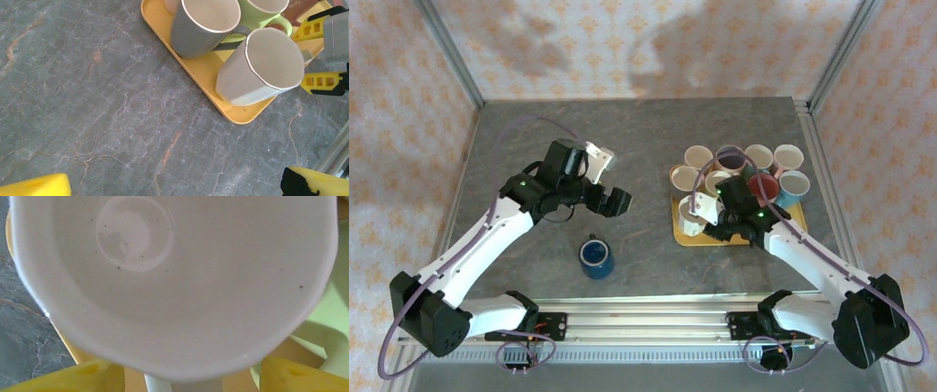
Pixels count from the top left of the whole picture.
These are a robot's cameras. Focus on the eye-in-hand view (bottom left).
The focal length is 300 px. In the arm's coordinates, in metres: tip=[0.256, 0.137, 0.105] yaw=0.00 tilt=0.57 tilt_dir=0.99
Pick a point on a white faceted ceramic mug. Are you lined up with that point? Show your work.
White faceted ceramic mug: pixel (175, 224)
Where the gripper would land: (144, 320)
Error right in the picture ≈ 0.003 m
Error up in the picture ≈ 0.051 m
Picture right, in the arm's axes = (cos(yaw), sin(yaw)) = (cos(0.00), sin(0.00)) = (1.000, 0.000)
Picture up, in the arm's axes = (-sin(yaw), cos(yaw)) = (0.000, 1.000)
Move = error right × picture right + error up × picture up = 0.003 × (1.000, 0.000) + 0.051 × (0.000, 1.000) = (0.003, 0.051) m
Goal = tip + move = (0.256, 0.137) + (0.003, 0.051) = (0.259, 0.188) m
Length of the move = √(0.003² + 0.051²) = 0.051 m
Lined up (within 0.02 m)? 0.051 ≥ 0.02, so no
